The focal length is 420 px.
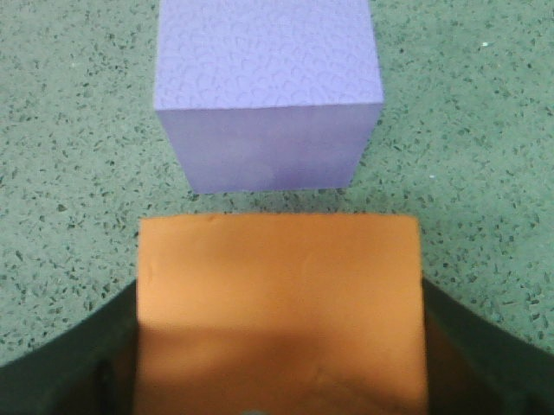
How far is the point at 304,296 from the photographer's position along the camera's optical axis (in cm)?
8.4

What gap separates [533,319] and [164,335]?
0.422 feet

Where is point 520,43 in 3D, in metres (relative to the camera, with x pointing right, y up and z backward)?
(0.109, 0.065, -0.192)

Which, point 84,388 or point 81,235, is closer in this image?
point 84,388

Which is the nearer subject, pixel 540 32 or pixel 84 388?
pixel 84 388

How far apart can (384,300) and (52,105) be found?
0.161m

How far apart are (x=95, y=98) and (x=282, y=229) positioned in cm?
13.2

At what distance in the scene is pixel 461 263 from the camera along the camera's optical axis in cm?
15.4

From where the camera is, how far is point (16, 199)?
164mm

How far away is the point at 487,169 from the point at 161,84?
128 mm

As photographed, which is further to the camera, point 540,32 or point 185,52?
point 540,32

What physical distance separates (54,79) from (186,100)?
0.107 metres

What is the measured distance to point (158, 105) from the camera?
11.1cm

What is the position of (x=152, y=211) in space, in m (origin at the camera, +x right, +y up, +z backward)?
(-0.048, -0.009, -0.162)

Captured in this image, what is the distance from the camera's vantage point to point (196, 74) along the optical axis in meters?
0.114

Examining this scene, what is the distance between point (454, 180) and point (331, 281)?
10.3 centimetres

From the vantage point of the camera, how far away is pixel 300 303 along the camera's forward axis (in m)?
0.084

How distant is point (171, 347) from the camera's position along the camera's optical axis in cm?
8.2

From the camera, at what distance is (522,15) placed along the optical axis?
19.8cm

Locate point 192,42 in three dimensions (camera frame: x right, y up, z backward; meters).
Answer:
(-0.024, 0.040, -0.118)

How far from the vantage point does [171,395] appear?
81mm

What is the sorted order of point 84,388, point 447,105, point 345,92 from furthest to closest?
1. point 447,105
2. point 345,92
3. point 84,388

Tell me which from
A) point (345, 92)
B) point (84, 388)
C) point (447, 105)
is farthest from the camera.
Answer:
point (447, 105)
